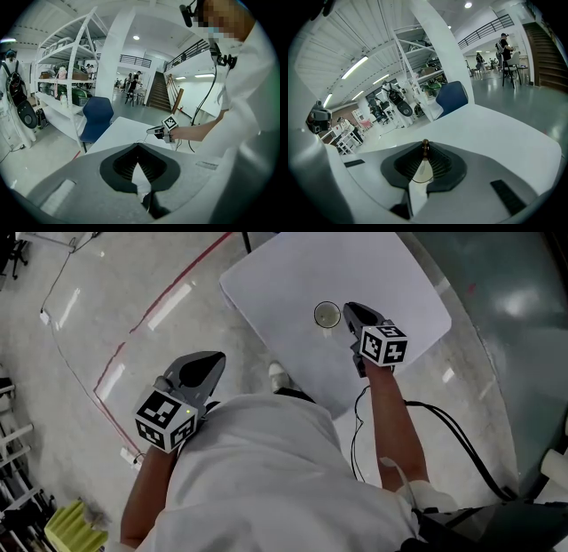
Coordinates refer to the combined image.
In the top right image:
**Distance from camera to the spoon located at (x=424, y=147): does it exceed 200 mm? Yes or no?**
no

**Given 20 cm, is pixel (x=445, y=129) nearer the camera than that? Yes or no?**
no

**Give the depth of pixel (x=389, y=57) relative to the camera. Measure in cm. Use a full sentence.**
Pixel (x=389, y=57) appears at a camera distance of 253.9 cm.

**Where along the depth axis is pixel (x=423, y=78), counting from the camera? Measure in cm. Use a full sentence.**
From the lens, pixel (x=423, y=78) is about 91.4 cm away.

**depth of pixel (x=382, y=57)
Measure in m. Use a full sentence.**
Seen from the camera, pixel (x=382, y=57) lies at a depth of 2.229 m.

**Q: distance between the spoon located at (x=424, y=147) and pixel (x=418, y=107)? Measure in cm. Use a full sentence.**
Taking depth into account, the spoon located at (x=424, y=147) and pixel (x=418, y=107) are 218.7 cm apart.

